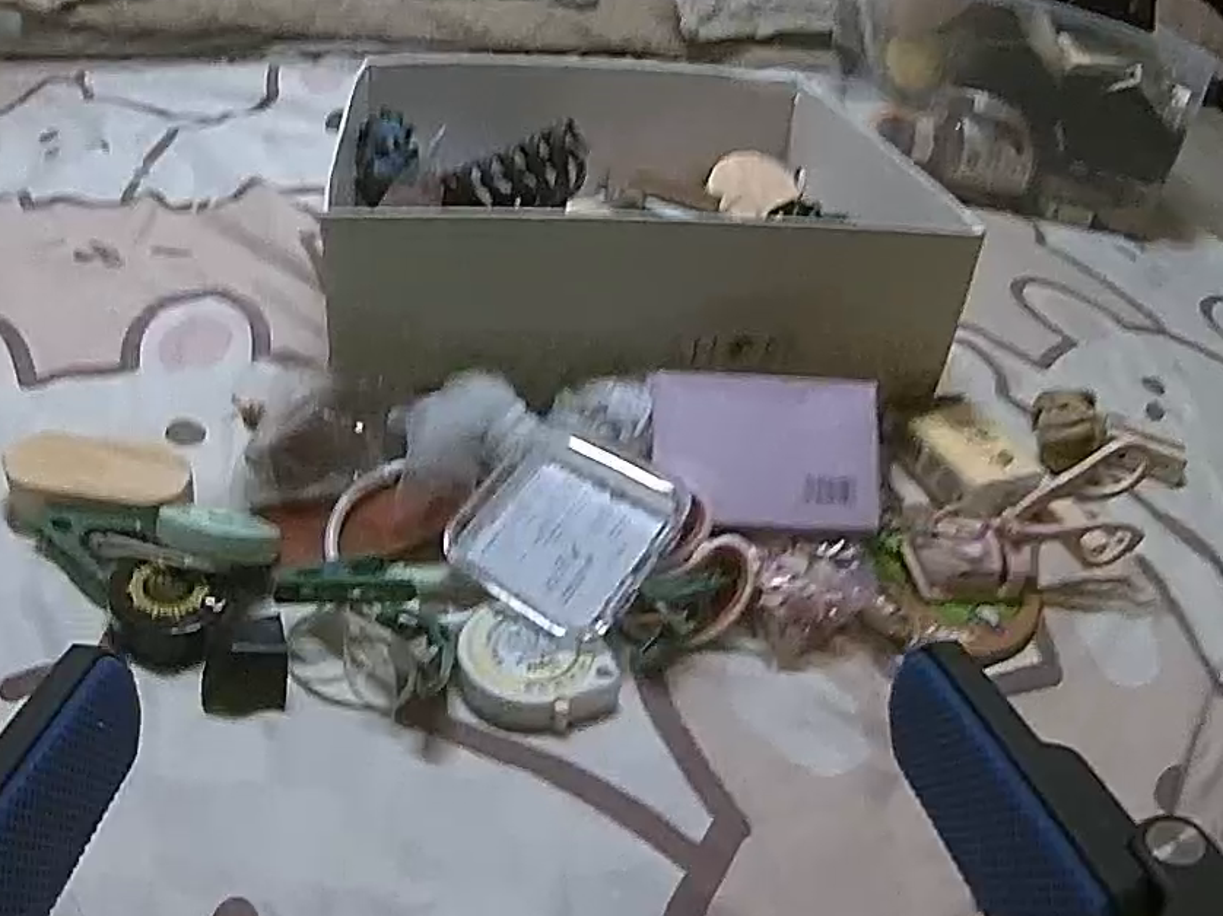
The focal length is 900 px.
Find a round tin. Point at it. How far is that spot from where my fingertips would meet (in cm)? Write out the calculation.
Where the fingertips would meet: pixel (506, 628), depth ≈ 13.1 cm
Round tin: pixel (534, 665), depth ≈ 30.2 cm
Forward = object depth - fingertip depth = 30.2 - 13.1 = 17.1 cm
Right of the fingertips ≈ 1.0 cm
Down from the fingertips ≈ 5.9 cm
Distance = sqrt(forward^2 + right^2 + down^2) = sqrt(17.1^2 + 1.0^2 + 5.9^2) = 18.1 cm
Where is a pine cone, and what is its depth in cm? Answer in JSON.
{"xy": [518, 162], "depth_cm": 52.8}
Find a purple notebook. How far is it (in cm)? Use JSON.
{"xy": [766, 447], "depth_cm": 35.7}
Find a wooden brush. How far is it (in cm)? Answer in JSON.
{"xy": [95, 479], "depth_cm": 34.8}
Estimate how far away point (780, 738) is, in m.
0.288
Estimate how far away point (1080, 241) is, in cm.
68.2
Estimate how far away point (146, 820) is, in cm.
24.4
